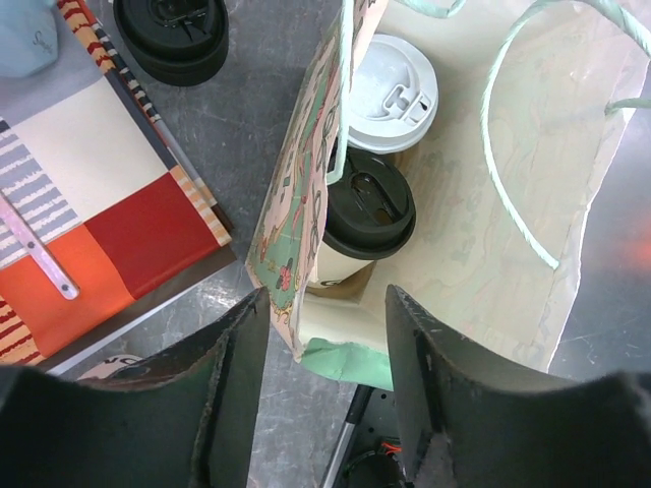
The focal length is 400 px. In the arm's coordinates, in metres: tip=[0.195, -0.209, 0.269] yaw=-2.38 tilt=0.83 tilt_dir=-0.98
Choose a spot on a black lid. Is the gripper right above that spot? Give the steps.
Black lid: at (371, 210)
Where the gripper would land: (281, 248)
Error right in the picture ≈ 0.054 m
Error up in the picture ≈ 0.035 m
Picture right, in the arm's axes = (cos(yaw), sin(yaw)) = (cos(-2.38), sin(-2.38)) = (-0.724, -0.690)
Picture up, in the arm's axes = (-sin(yaw), cos(yaw)) = (0.690, -0.724)
Move = error right * picture right + error up * picture up = 0.054 * (-0.724, -0.690) + 0.035 * (0.690, -0.724) = (-0.015, -0.063) m
New position = tip + move = (0.195, -0.209) + (-0.015, -0.063) = (0.180, -0.272) m
Length of the move = sqrt((-0.015)^2 + (-0.063)^2) = 0.065 m
Lined up (within 0.02 m)? 0.065 >= 0.02, so no
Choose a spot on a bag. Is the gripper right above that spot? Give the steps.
Bag: at (466, 264)
Where the gripper would land: (281, 248)
Error right in the picture ≈ 0.110 m
Error up in the picture ≈ -0.001 m
Picture right, in the arm's axes = (cos(yaw), sin(yaw)) = (cos(-2.38), sin(-2.38)) = (-0.724, -0.690)
Picture up, in the arm's axes = (-sin(yaw), cos(yaw)) = (0.690, -0.724)
Move = error right * picture right + error up * picture up = 0.110 * (-0.724, -0.690) + (-0.001) * (0.690, -0.724) = (-0.080, -0.075) m
New position = tip + move = (0.195, -0.209) + (-0.080, -0.075) = (0.115, -0.284) m
Length of the move = sqrt((-0.080)^2 + (-0.075)^2) = 0.110 m
Lined up (within 0.02 m)? 0.110 >= 0.02, so no
